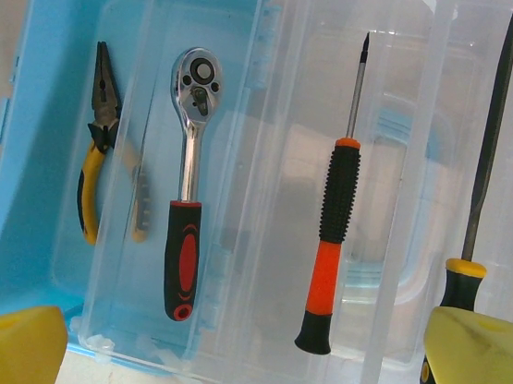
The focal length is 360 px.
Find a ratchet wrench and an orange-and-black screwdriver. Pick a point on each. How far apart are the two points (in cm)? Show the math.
Ratchet wrench: at (189, 186), depth ≈ 19.8 cm
Orange-and-black screwdriver: at (335, 214), depth ≈ 15.9 cm
Offset across the image ≈ 7.1 cm
Depth offset = 19.8 - 15.9 = 3.9 cm
Total distance = sqrt(offset across the image^2 + depth offset^2) = sqrt(7.1^2 + 3.9^2) = 8.1 cm
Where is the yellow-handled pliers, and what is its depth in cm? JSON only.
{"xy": [99, 150], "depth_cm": 28.6}
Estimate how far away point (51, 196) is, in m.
0.285
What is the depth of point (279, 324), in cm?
27.7
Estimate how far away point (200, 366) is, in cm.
28.4
